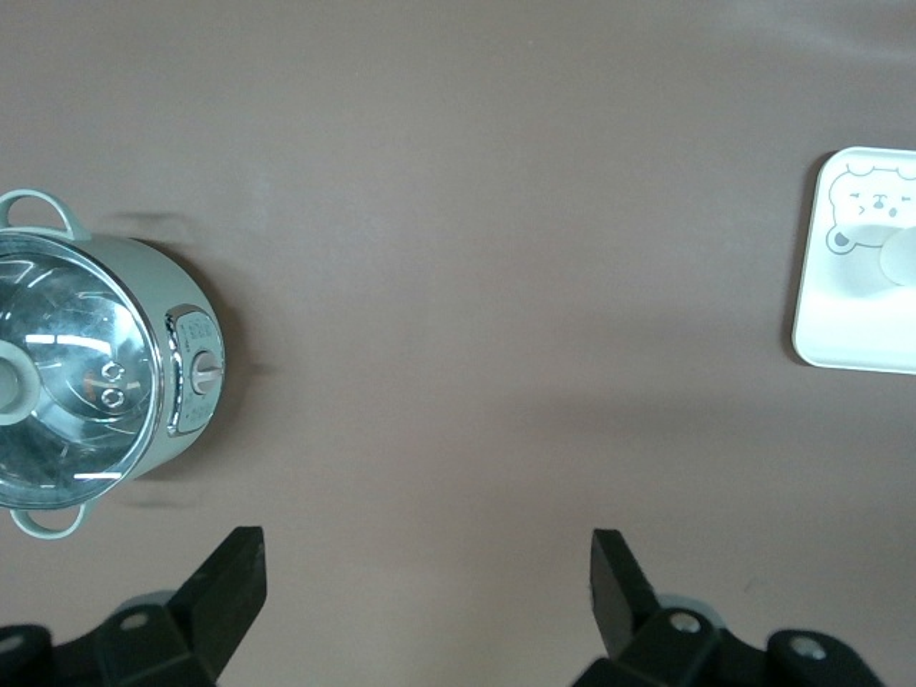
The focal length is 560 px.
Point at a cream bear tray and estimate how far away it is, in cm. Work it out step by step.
Pixel: (856, 294)
Edge pixels: (854, 148), (854, 368)
Size in pixels = 368 − 148 = 220 px
Physical size ≈ 22.4 cm
Depth = focal length × physical size / size in pixels = 560 × 22.4 / 220 = 57.0 cm
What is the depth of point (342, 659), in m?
0.65
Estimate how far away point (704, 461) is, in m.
0.60
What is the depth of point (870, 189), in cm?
55.6
